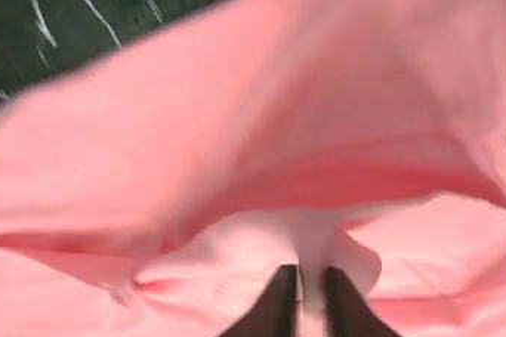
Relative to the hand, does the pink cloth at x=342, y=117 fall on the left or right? Right
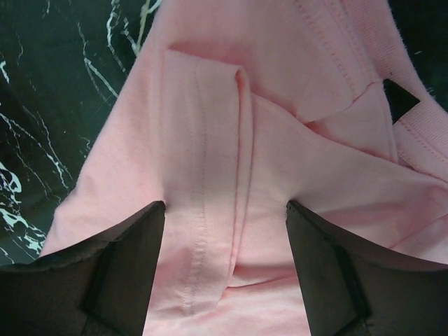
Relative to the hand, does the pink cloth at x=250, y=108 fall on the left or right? Right
